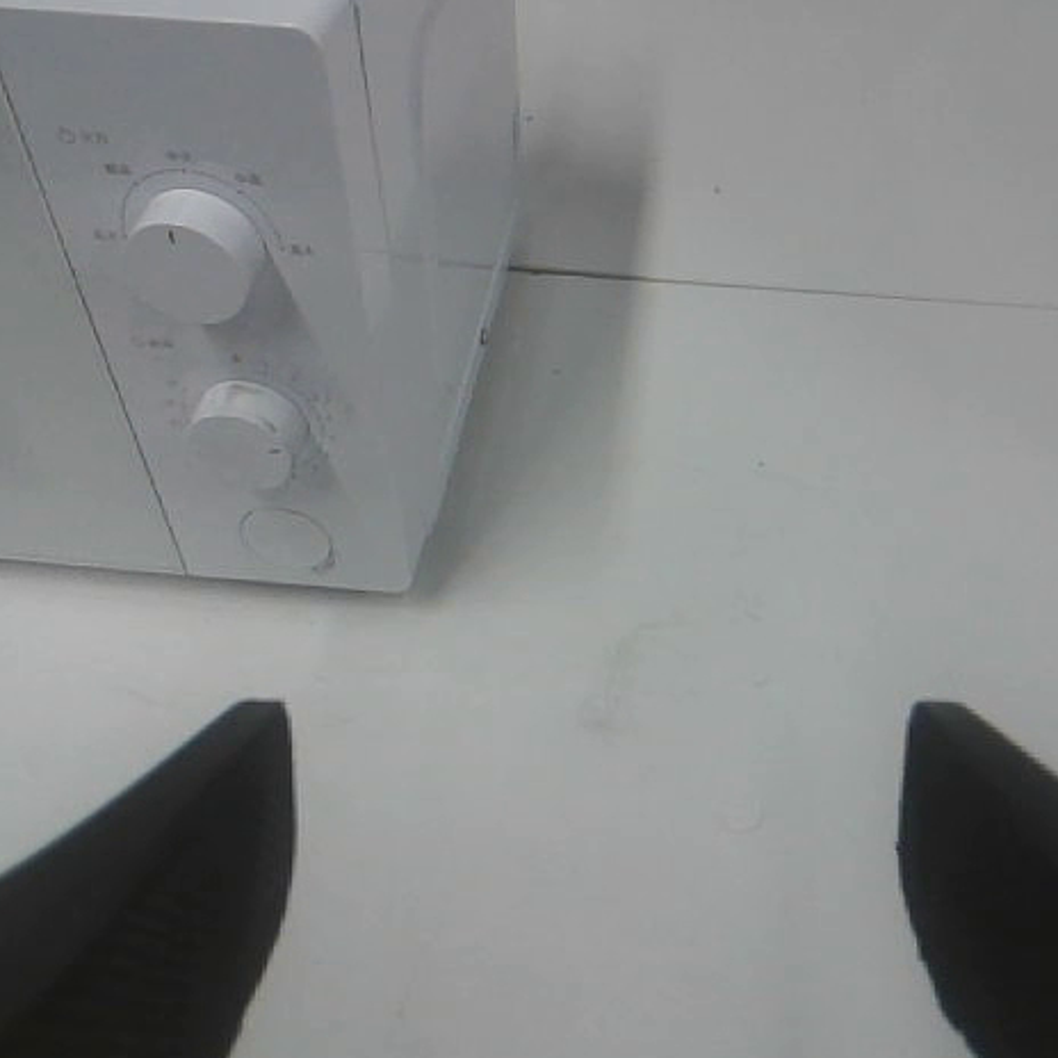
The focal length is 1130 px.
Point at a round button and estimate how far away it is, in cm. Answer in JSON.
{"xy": [194, 258], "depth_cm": 33.1}
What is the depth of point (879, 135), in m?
0.755
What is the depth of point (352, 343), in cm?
36.9
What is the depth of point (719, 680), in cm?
45.8
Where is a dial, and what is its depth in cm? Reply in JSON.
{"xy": [249, 434], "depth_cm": 38.1}
